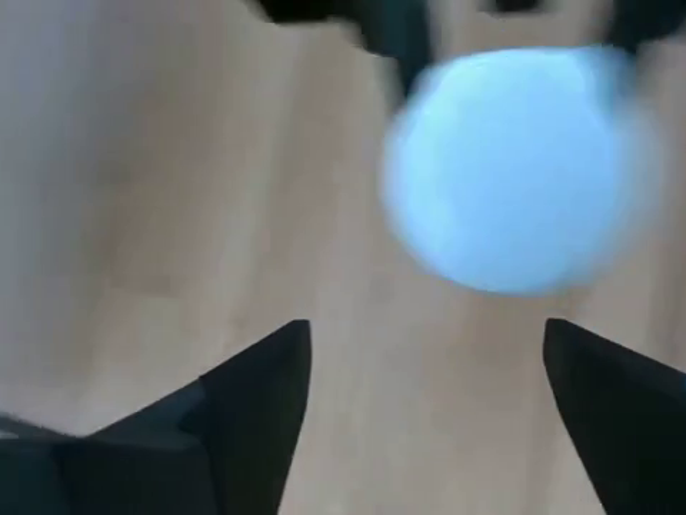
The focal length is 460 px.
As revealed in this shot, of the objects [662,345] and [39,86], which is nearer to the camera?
[662,345]

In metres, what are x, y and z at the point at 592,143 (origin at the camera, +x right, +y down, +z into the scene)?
(0.058, -0.027, 0.103)

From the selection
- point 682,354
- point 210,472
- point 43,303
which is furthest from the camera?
point 43,303

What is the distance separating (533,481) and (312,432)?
0.124 metres

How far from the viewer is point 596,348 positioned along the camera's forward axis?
8.3cm

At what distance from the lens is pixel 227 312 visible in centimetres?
29.6

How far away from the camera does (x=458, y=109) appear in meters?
0.111

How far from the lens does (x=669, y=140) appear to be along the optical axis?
23.3 cm

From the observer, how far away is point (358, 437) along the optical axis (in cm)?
26.1

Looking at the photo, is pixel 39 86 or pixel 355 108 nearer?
pixel 355 108

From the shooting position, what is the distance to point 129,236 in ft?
1.066

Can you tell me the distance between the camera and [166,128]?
0.329m

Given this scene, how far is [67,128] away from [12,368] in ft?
0.566

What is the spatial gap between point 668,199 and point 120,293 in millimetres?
336

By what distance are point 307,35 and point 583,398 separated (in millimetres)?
290

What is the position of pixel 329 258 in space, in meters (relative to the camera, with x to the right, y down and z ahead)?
(-0.007, 0.000, 0.281)

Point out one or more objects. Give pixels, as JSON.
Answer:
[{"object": "pale round cap", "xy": [520, 169]}]

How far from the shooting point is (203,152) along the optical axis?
1.041 feet
